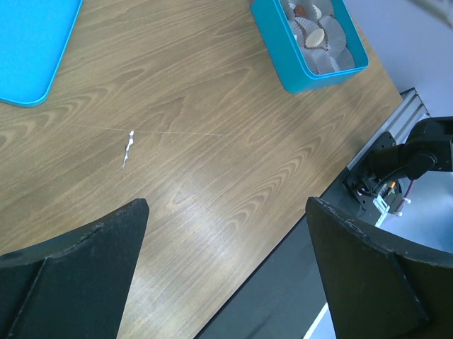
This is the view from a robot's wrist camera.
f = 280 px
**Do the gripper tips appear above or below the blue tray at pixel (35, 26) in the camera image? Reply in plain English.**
The gripper tips appear below the blue tray at pixel (35, 26) in the camera image.

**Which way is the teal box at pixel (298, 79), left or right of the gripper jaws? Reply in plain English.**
Hmm, right.

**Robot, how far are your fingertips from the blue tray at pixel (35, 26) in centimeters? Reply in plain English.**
roughly 32.7 cm

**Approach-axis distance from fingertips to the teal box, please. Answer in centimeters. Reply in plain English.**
31.8 cm more.

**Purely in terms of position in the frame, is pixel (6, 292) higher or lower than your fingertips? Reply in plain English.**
In the frame, pixel (6, 292) appears lower than the fingertips.

